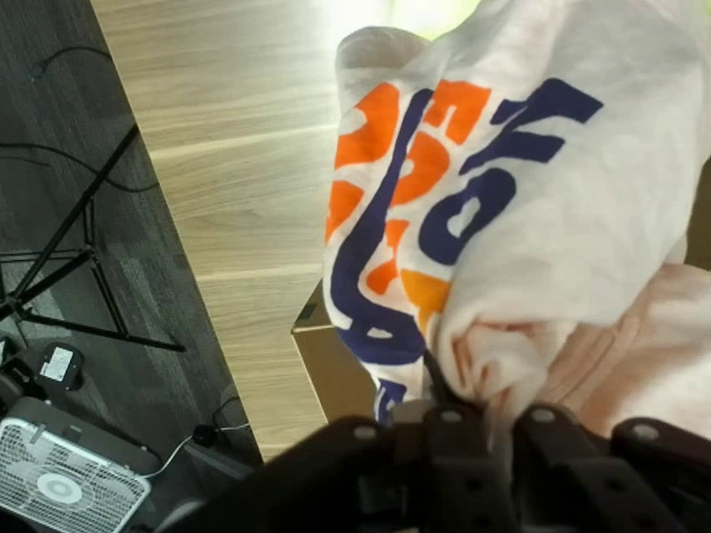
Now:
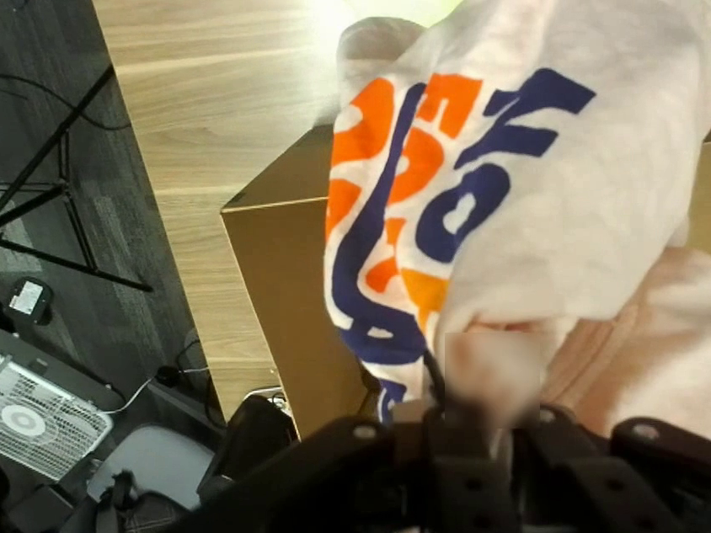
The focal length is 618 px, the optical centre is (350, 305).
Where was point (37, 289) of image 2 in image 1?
[67, 354]
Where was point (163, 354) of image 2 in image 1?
[199, 413]
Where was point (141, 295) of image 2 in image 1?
[173, 355]
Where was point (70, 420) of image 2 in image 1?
[107, 485]
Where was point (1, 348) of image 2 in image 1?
[34, 417]
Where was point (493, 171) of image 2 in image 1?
moved
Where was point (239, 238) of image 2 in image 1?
[312, 357]
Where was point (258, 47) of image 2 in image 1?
[305, 123]
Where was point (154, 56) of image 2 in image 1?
[191, 139]
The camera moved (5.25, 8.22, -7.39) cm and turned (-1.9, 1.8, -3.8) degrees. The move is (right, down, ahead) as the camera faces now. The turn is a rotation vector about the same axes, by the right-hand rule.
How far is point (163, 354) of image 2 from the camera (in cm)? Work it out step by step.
Match in image 1: (199, 413)
Lens distortion: small
Without the rotation = (199, 413) rotated by (1.9, -1.8, 3.8) degrees = (173, 382)
Disparity in y = 382 − 354 = 28 px
Pixels from centre = 382 − 305 = 77 px
Depth = (focal length × move down − pixels from centre × move ahead) / disparity = (618 × 8.22 − 77 × (-7.39)) / 28 = (5079.96 − (-569.03)) / 28 = 5648.99 / 28 = 201.7 cm
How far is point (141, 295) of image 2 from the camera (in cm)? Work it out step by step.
Match in image 1: (173, 355)
Lens distortion: small
Without the rotation = (173, 355) rotated by (1.9, -1.8, 3.8) degrees = (150, 322)
Disparity in y = 322 − 295 = 27 px
Pixels from centre = 322 − 305 = 17 px
Depth = (focal length × move down − pixels from centre × move ahead) / disparity = (618 × 8.22 − 17 × (-7.39)) / 27 = (5079.96 − (-125.63)) / 27 = 5205.59 / 27 = 192.8 cm
